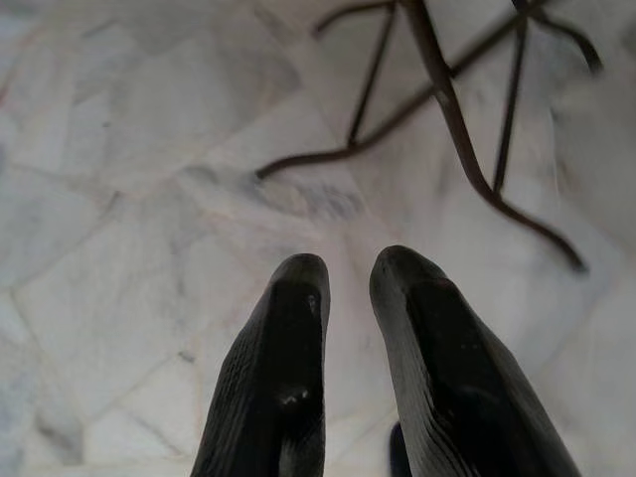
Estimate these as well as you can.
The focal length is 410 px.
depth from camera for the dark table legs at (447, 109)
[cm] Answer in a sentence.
The camera is 46.1 centimeters from the dark table legs at (447, 109).
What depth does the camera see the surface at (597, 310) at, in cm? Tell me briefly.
Roughly 67.0 centimeters.
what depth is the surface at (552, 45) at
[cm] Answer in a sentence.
I'd estimate 89.1 centimeters.
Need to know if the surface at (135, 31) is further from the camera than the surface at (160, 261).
Yes.
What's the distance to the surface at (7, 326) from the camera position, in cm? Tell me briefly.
76.9 centimeters or so.
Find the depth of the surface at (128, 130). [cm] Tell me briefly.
Depth: 87.3 centimeters.
